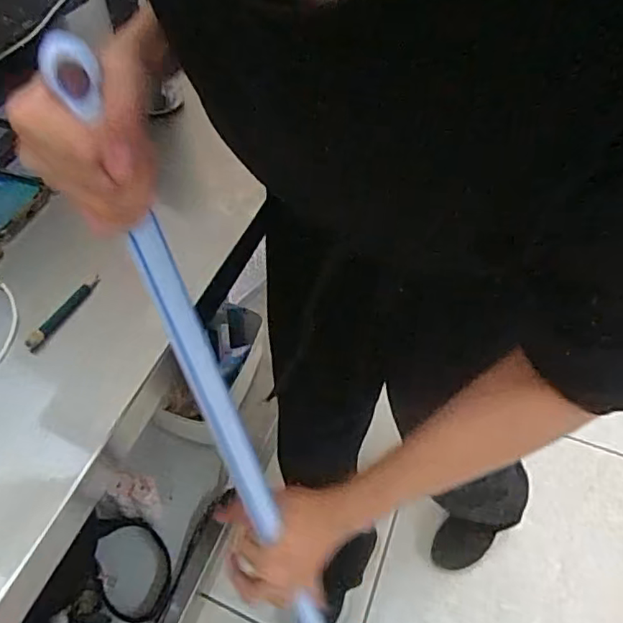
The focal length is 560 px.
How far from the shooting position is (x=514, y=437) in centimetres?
36.8

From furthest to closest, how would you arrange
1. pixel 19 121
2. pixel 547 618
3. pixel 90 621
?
pixel 547 618, pixel 90 621, pixel 19 121

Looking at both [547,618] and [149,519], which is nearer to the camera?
[149,519]

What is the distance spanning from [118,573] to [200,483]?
191mm

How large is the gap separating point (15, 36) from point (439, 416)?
2.340ft

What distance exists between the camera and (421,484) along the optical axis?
16.19 inches

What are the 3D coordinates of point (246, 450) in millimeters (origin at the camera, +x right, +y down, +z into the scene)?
(-48, 98, 408)

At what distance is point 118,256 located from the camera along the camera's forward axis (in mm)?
510

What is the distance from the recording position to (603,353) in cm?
30.4

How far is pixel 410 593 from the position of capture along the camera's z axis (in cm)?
110.1

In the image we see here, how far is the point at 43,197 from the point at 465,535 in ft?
3.237

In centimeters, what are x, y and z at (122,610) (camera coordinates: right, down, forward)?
(-30.1, 46.9, 89.4)

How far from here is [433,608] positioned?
109.0cm

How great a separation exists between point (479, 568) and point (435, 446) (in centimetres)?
86.4

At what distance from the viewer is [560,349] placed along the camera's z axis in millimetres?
324

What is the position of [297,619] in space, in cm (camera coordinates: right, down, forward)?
(-3.1, 56.2, 107.4)

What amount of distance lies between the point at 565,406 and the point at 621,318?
2.89 inches

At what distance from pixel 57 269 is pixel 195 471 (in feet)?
2.025

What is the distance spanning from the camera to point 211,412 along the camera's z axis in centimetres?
37.9

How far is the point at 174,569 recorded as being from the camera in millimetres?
942

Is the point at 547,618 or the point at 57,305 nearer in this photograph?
the point at 57,305

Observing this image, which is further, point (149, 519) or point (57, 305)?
point (149, 519)

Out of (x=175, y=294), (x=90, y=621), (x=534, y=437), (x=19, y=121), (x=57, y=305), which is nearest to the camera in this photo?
(x=19, y=121)
